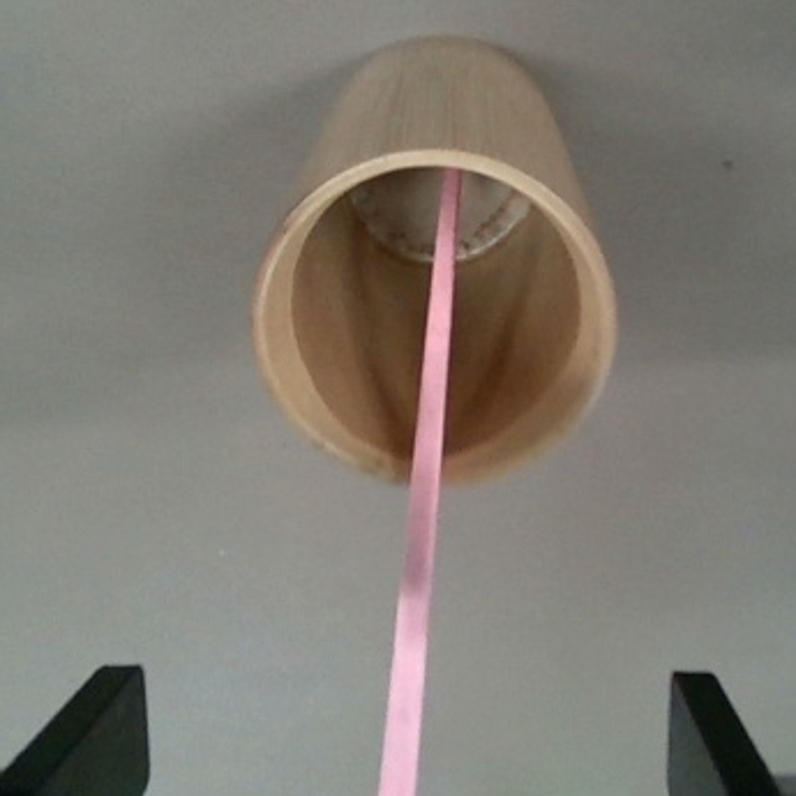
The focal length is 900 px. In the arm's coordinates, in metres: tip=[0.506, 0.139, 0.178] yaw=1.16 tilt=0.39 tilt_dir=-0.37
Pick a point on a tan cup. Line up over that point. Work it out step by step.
Tan cup: pixel (437, 104)
Where the gripper would land: (421, 567)
Gap right in the image ~ 0.006 m
Gap up in the image ~ 0.087 m
Image right, in the arm's axes = (cos(yaw), sin(yaw)) = (cos(1.16), sin(1.16)) = (0.399, 0.917)
Image up, in the arm's axes = (-sin(yaw), cos(yaw)) = (-0.917, 0.399)
Move = gap right * image right + gap up * image up = 0.006 * (0.399, 0.917) + 0.087 * (-0.917, 0.399) = (-0.077, 0.040) m
Target = tip + move = (0.506, 0.139) + (-0.077, 0.040) = (0.429, 0.179) m
Distance to move = sqrt((-0.077)**2 + 0.040**2) = 0.087 m
Lined up to begin with (within 0.02 m)? 0.087 >= 0.02, so no
